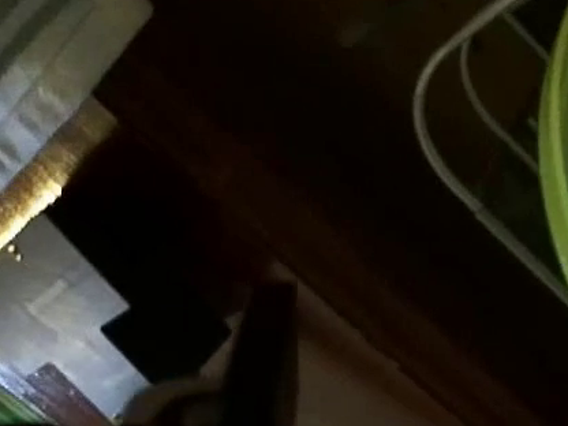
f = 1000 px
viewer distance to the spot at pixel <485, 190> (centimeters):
37
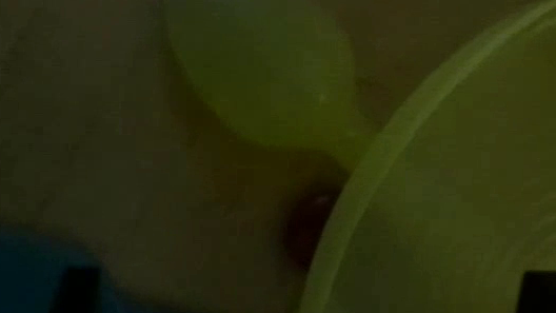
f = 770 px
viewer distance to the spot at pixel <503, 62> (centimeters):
20
